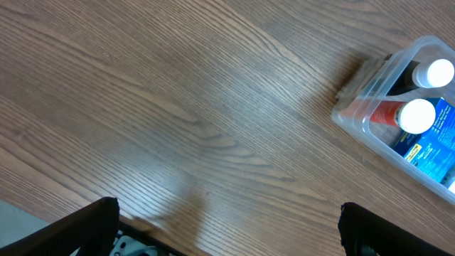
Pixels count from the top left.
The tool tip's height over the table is 26 centimetres.
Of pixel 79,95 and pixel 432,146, pixel 79,95 is lower.
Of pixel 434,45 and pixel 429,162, pixel 429,162 is lower.
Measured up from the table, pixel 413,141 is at 3 centimetres.
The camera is 35 centimetres above the table.
